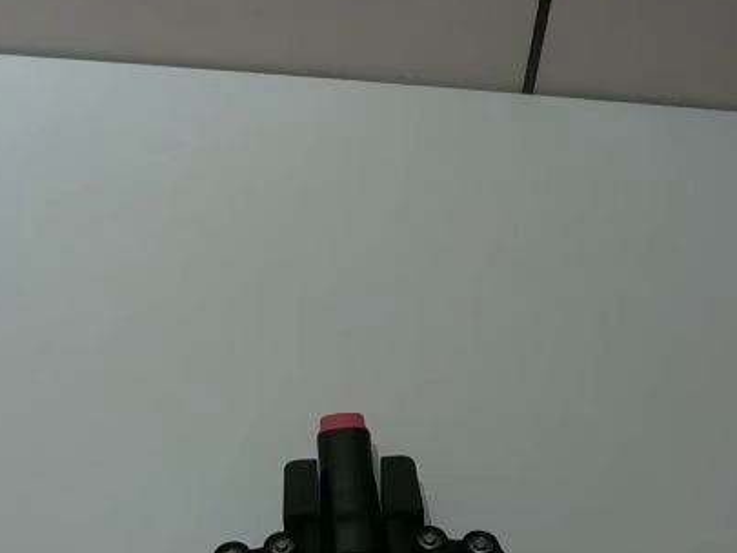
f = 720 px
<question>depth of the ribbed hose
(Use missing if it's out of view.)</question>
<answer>missing</answer>
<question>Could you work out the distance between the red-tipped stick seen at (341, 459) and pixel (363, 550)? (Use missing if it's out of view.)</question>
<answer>2.0 cm</answer>
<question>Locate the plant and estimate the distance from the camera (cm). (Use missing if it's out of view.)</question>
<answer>missing</answer>
